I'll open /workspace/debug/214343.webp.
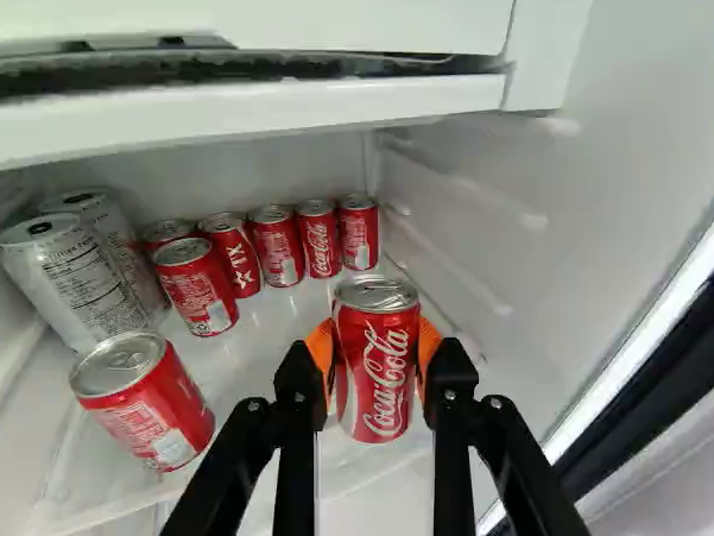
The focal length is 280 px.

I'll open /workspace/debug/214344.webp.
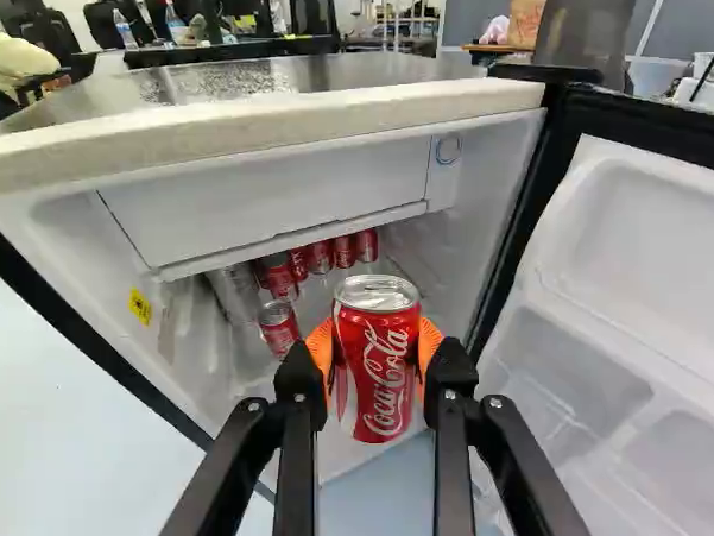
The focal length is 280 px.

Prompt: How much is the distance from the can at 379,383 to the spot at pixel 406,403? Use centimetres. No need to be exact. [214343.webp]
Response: 3 centimeters.

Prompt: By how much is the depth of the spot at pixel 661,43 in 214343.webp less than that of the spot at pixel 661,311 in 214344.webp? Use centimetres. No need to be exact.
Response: 11 centimeters.

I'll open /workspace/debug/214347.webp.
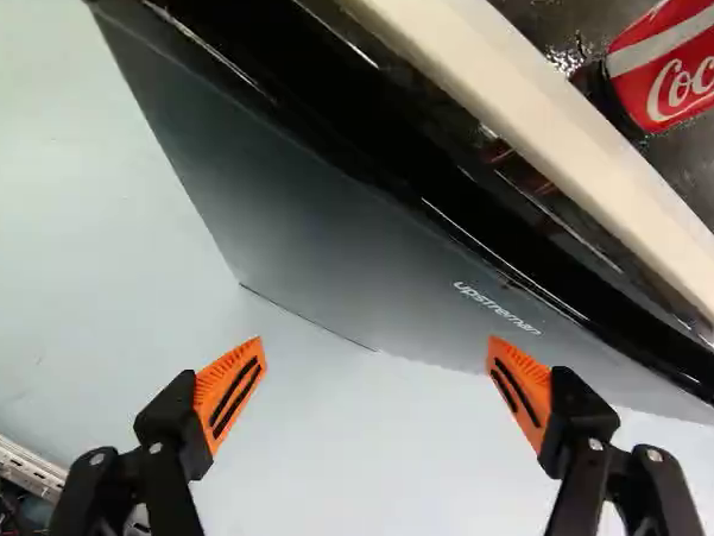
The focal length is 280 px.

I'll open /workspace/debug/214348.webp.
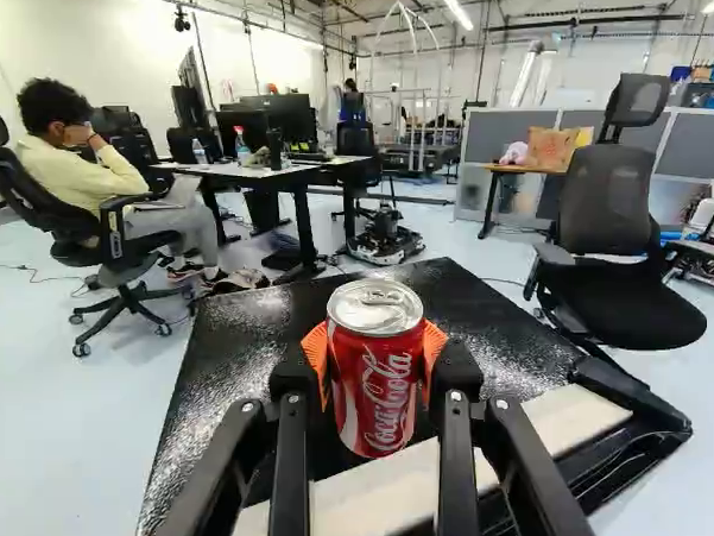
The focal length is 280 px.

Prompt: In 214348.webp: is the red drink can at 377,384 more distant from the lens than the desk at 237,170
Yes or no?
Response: No.

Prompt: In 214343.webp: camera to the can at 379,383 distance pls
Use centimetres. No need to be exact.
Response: 17 centimeters.

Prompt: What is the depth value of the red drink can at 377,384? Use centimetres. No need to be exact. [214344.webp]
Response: 17 centimeters.

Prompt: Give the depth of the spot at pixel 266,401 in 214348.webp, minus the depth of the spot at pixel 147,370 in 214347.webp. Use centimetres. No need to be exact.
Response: -44 centimeters.

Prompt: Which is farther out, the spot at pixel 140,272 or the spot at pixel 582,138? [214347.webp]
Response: The spot at pixel 140,272.

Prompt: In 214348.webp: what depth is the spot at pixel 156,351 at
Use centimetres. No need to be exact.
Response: 157 centimeters.

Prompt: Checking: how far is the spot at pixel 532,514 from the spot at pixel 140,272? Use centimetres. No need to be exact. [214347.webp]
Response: 155 centimeters.

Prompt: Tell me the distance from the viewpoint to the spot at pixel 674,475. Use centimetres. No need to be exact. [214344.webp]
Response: 22 centimeters.

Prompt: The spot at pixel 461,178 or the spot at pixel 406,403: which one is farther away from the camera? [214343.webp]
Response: The spot at pixel 461,178.

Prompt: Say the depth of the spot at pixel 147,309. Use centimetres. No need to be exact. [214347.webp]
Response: 75 centimeters.

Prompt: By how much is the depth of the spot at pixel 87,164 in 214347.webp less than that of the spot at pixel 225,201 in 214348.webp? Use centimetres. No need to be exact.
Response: 391 centimeters.

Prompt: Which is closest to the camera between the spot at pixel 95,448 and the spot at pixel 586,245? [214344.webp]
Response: The spot at pixel 586,245.

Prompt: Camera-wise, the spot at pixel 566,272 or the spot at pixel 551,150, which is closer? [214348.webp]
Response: The spot at pixel 566,272.

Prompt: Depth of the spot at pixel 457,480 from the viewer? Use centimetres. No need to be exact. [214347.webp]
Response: 91 centimeters.

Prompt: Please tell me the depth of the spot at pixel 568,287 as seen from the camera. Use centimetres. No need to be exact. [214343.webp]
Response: 19 centimeters.

